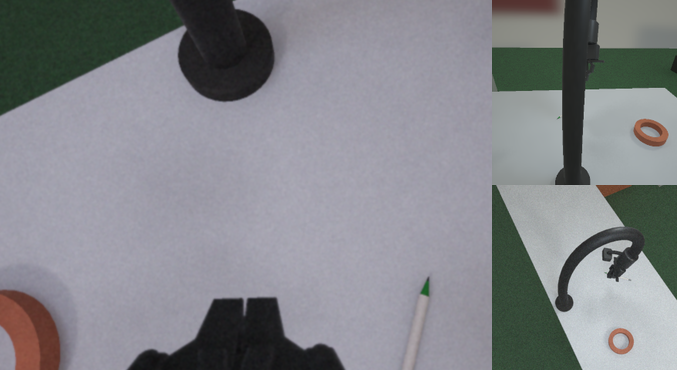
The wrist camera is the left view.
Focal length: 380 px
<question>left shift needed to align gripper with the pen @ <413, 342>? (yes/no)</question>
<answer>No</answer>
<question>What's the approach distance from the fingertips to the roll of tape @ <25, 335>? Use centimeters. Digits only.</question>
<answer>16.2</answer>
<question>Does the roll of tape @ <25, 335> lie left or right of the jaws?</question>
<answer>left</answer>
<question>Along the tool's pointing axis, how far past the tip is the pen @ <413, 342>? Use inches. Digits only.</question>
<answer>5.7</answer>
